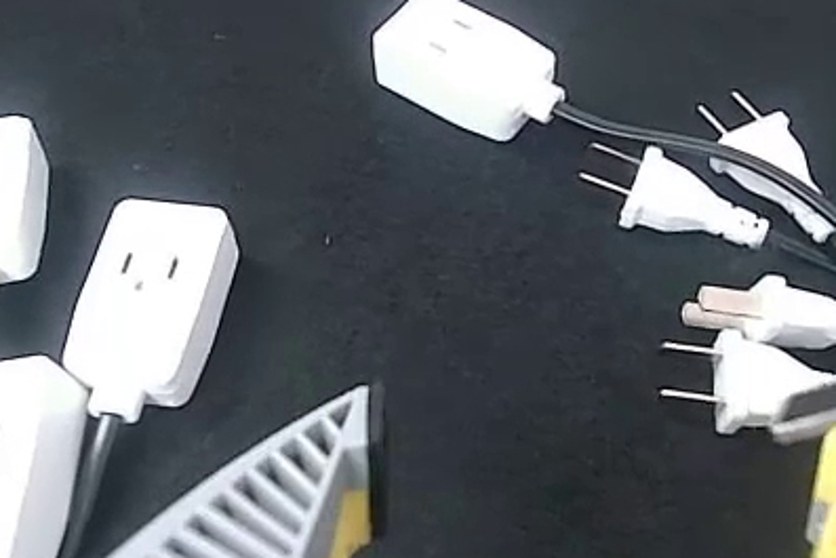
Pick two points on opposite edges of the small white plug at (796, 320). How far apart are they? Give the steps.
Actual span: about 1.4 cm
Edges: (790, 346), (803, 291)
Apparent span = sqrt((803 - 790)^2 + (346 - 291)^2) = 57 px
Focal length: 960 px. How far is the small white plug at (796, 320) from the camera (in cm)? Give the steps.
Depth = focal length * actual span / apparent span = 960 * 1.4 / 57 = 23.6 cm
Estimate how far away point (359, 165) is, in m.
0.274
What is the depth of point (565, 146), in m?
0.278
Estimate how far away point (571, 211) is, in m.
0.265
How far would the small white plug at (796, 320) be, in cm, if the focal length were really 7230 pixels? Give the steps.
Depth = focal length * actual span / apparent span = 7230 * 1.4 / 57 = 177.6 cm
